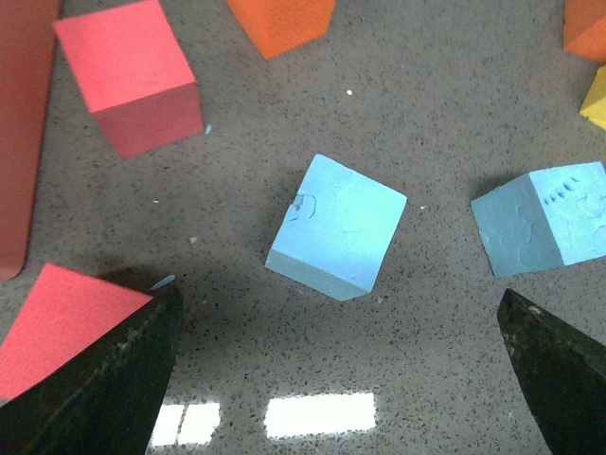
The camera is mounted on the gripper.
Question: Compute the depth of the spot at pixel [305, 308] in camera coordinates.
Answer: Approx. 9.8 in.

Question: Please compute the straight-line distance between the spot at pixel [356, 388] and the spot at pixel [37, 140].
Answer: Approx. 10.1 in.

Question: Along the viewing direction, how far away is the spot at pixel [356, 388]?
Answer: Approx. 9.5 in.

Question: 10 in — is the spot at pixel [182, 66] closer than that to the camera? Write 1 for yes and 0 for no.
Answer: 1

